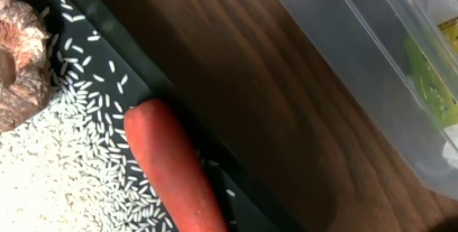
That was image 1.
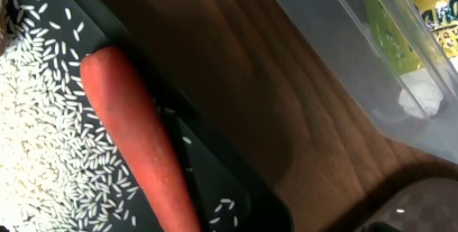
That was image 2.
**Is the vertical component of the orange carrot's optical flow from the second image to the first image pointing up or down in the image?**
Down

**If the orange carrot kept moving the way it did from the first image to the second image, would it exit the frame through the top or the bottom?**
The top

